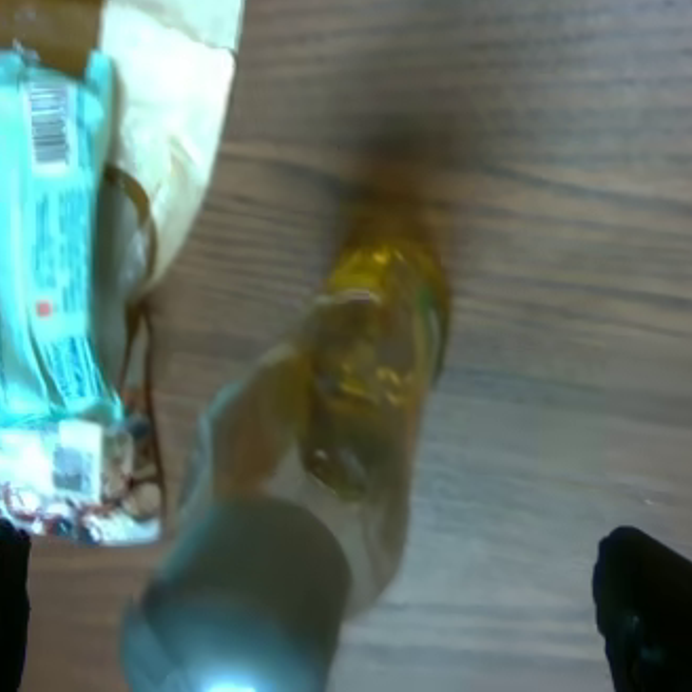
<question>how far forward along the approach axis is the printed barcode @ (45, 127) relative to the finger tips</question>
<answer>14.9 cm forward.</answer>
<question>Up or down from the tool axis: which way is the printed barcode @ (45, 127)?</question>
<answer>Up.</answer>
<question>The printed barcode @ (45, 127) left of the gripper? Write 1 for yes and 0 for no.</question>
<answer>1</answer>
